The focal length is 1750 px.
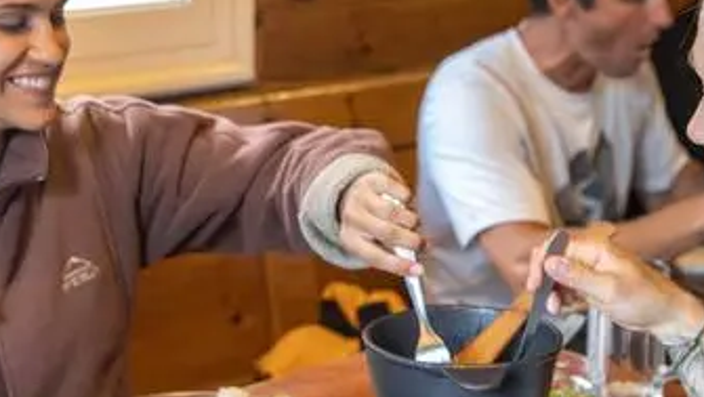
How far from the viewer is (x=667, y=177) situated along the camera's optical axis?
3156 mm

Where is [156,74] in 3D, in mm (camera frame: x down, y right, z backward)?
(-210, -331, -2997)

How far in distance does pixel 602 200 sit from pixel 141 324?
0.82m

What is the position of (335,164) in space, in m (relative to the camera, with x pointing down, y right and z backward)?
(-0.04, -0.02, -2.19)

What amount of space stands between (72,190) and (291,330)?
105cm

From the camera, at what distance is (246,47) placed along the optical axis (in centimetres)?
313

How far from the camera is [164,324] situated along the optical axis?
9.87ft

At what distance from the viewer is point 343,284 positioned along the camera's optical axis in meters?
3.15

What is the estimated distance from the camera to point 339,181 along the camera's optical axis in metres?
2.16

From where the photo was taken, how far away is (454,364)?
1.60m

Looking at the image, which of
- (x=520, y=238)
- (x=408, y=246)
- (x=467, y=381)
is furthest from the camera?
(x=520, y=238)

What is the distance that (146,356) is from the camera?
2986mm

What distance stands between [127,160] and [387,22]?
47.2 inches

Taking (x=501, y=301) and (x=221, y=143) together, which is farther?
(x=501, y=301)

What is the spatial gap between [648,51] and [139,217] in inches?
42.1

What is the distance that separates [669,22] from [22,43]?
3.96ft

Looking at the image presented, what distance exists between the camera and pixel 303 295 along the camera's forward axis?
3.21m

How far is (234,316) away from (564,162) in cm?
65

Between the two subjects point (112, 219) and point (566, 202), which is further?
point (566, 202)

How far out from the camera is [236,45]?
10.3 feet

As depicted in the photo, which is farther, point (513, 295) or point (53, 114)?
point (513, 295)

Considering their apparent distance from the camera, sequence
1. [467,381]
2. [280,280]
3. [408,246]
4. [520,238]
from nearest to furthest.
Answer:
[467,381]
[408,246]
[520,238]
[280,280]

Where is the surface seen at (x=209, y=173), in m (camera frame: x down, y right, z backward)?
(-0.03, -0.19, -2.34)
